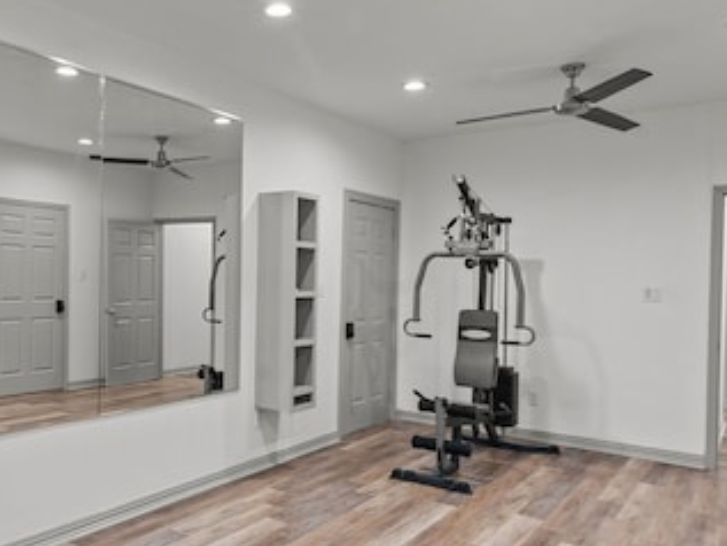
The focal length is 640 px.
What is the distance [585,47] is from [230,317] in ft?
9.07

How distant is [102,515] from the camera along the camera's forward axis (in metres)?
3.34

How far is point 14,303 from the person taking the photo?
119 inches

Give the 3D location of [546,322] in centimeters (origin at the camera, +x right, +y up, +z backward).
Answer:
(153, -44, -608)

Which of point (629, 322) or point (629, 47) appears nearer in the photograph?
point (629, 47)

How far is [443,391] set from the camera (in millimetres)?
6424

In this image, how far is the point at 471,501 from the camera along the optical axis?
169 inches

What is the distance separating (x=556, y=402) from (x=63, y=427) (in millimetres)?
4264

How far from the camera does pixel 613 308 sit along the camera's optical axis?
5869 millimetres

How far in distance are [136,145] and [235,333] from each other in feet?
4.91

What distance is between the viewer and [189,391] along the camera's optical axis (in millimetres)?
4028

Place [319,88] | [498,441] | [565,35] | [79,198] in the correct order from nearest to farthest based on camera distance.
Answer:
[79,198] < [565,35] < [319,88] < [498,441]

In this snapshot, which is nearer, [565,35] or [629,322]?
[565,35]

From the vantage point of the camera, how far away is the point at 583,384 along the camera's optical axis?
591 cm

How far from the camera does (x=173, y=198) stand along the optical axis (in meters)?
3.95

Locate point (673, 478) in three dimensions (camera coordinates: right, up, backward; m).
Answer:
(2.16, -1.49, -5.19)

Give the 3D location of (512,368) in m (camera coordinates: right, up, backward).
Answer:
(1.16, -0.79, -5.66)

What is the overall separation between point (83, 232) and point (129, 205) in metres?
0.36

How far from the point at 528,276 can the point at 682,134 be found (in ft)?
5.22

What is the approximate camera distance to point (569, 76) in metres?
4.59

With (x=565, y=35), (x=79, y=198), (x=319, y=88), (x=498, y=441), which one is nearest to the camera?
(x=79, y=198)

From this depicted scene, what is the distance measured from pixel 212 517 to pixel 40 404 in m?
1.21
